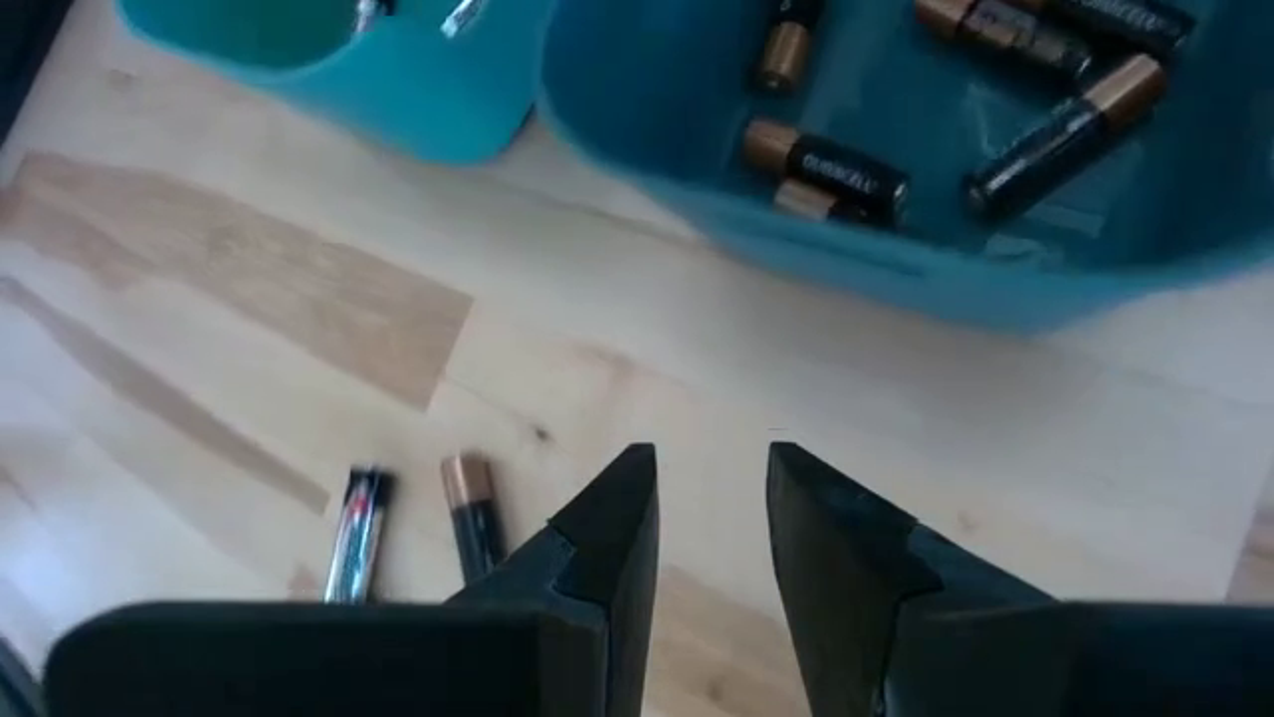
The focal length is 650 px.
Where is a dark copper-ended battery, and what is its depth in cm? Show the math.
Pixel: (807, 158)
Edge pixels: (747, 128), (902, 206)
Span in the image = sqrt((902 - 747)^2 + (206 - 128)^2) = 174 px
True span: about 5.2 cm
Depth = focal length * true span / span in the image = 650 * 5.2 / 174 = 19.4 cm
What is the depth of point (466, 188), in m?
0.252
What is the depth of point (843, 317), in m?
0.187
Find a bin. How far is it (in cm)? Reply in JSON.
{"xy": [430, 90], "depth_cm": 20.0}
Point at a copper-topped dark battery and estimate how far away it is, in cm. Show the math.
Pixel: (1089, 120)
Edge pixels: (1051, 117), (1085, 162)
Span in the image = sqrt((1085 - 1051)^2 + (162 - 117)^2) = 56 px
True span: about 1.4 cm
Depth = focal length * true span / span in the image = 650 * 1.4 / 56 = 16.2 cm
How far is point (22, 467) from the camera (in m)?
0.329
